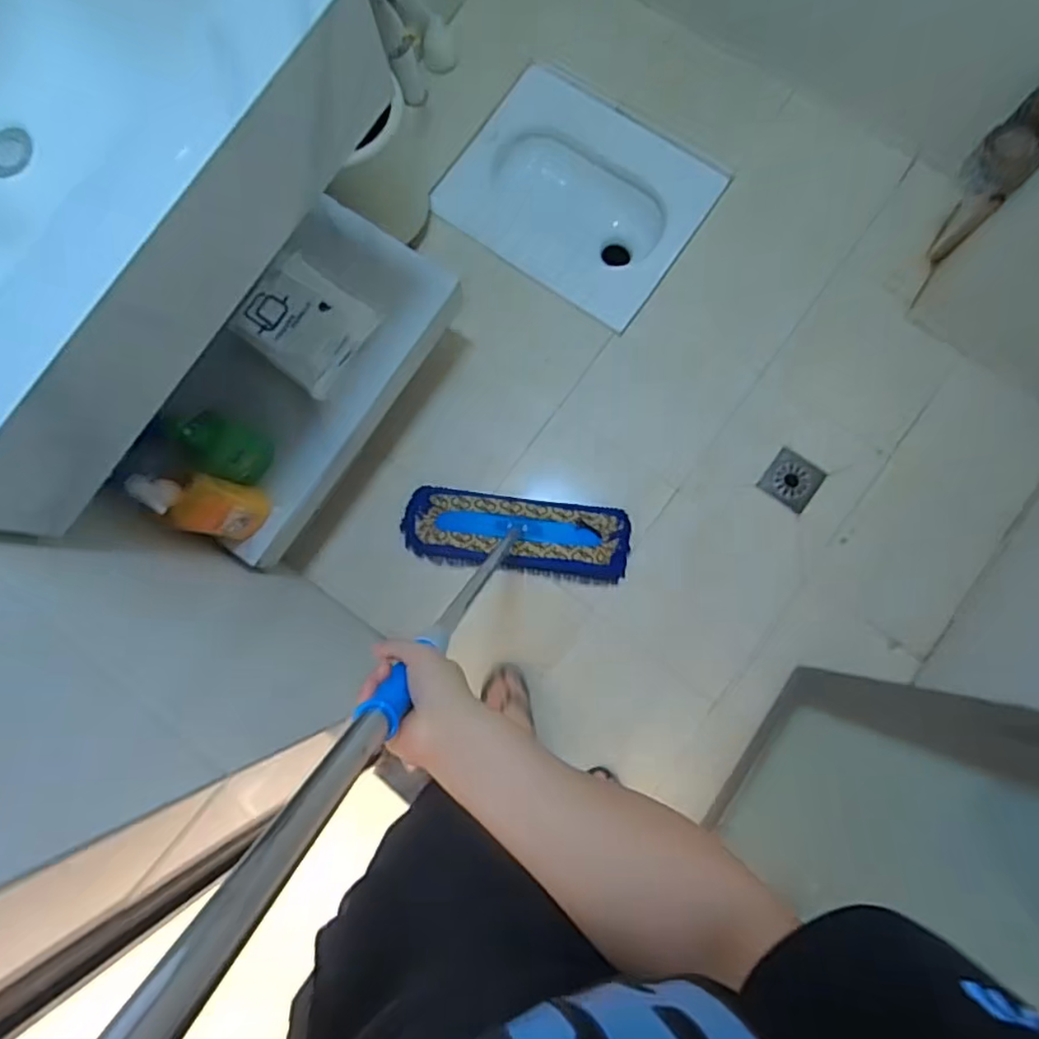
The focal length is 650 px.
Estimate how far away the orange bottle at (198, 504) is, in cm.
98.1
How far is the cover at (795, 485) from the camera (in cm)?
139.0
